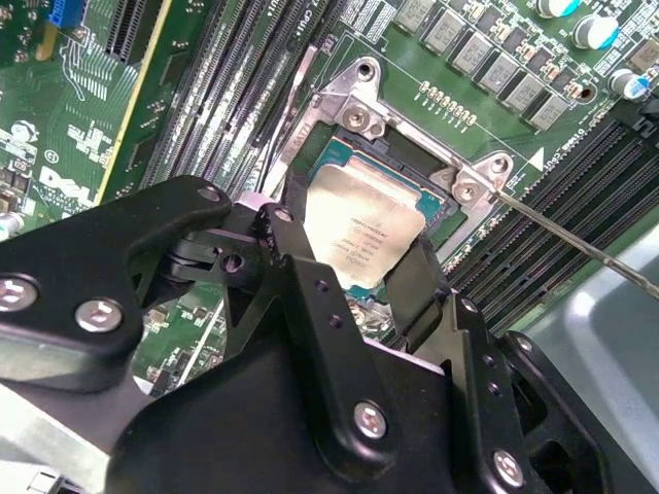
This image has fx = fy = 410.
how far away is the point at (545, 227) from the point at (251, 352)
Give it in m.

0.120 m

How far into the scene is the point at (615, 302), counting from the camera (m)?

0.154 m

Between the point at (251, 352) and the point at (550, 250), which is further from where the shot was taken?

The point at (550, 250)

